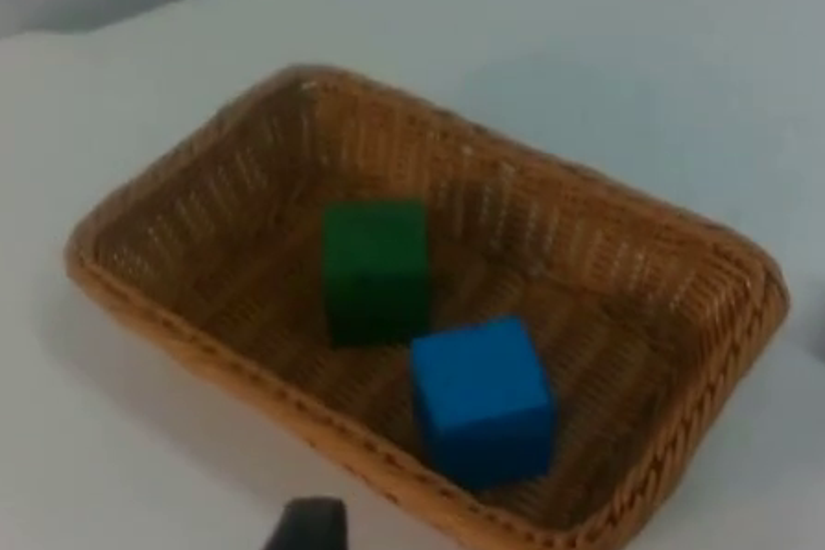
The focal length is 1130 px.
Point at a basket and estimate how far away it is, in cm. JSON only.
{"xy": [650, 307], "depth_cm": 54.4}
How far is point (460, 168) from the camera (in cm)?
58.4
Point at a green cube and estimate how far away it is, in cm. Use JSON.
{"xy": [375, 240], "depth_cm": 52.8}
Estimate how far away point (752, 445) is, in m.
0.514
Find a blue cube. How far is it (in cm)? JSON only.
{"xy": [486, 408], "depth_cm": 45.6}
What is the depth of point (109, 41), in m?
0.763
